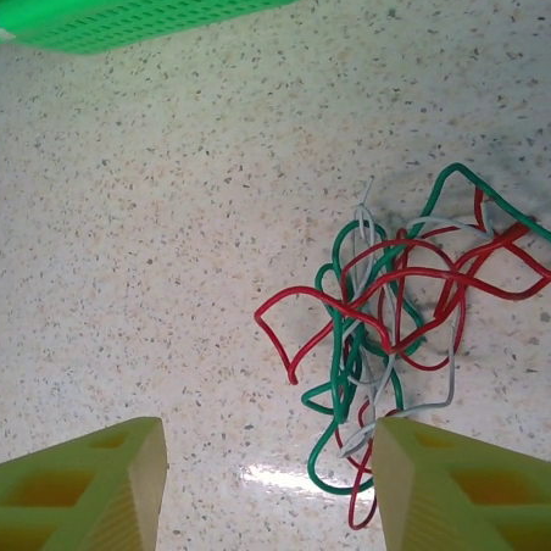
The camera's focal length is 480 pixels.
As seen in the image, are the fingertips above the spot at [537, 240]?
No.
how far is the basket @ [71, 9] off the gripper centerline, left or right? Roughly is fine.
I'd say 73 mm left.
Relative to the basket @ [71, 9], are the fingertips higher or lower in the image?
In the image, the fingertips appear lower than the basket @ [71, 9].
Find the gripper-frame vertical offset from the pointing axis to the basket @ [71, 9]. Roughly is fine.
Approximately 79 mm up.
